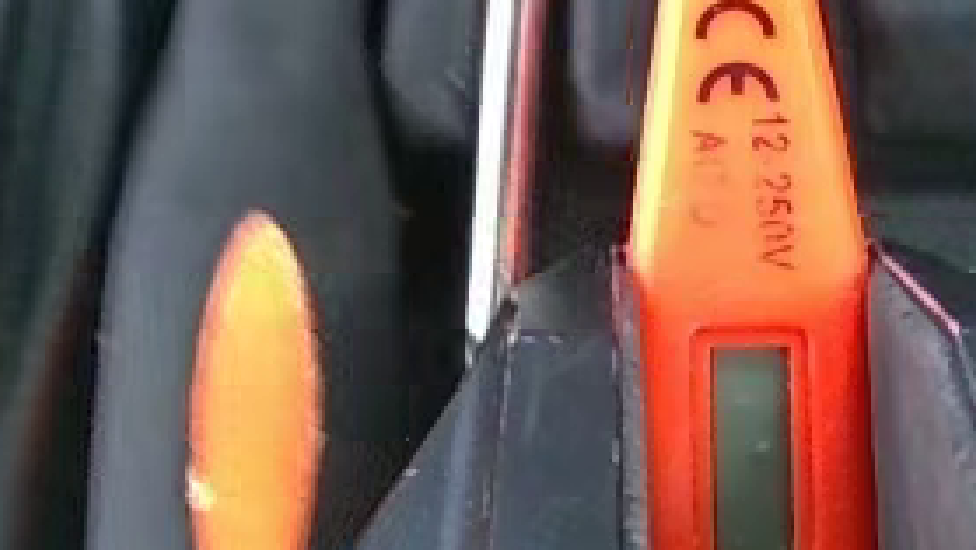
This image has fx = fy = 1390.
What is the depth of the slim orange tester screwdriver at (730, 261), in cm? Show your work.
Actual size: about 1.6 cm
Edges: (631, 264), (865, 258)
Size in pixels = sqrt((865 - 631)^2 + (264 - 258)^2) = 234 px
Depth = focal length * actual size / size in pixels = 1390 * 1.6 / 234 = 9.5 cm
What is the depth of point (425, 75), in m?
0.114
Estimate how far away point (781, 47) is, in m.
0.098
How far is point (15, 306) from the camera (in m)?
0.109
